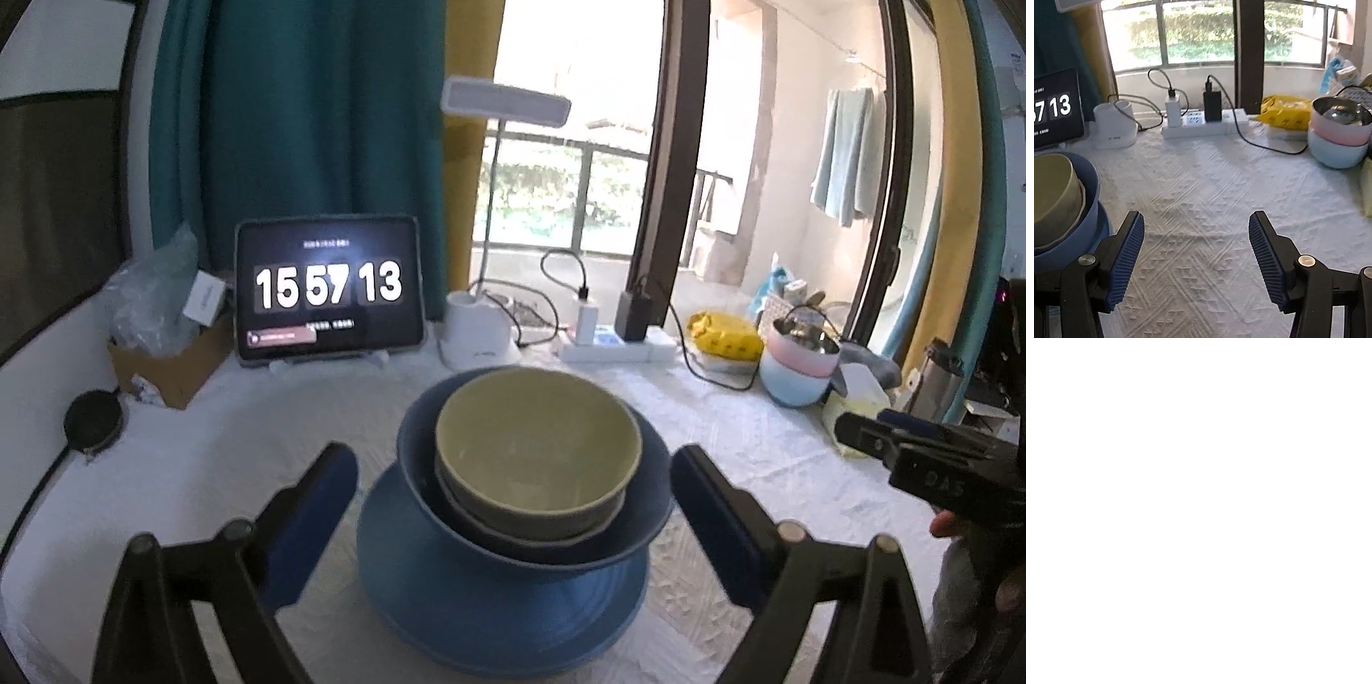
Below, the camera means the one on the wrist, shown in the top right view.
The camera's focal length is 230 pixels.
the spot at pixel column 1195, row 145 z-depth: 465 mm
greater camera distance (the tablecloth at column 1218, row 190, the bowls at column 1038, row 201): the tablecloth
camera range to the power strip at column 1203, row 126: 483 mm
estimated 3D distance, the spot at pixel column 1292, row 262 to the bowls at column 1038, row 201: 278 mm
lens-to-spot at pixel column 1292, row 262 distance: 80 mm
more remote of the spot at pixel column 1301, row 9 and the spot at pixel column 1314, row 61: the spot at pixel column 1314, row 61
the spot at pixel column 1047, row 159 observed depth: 240 mm
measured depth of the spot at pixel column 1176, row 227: 308 mm
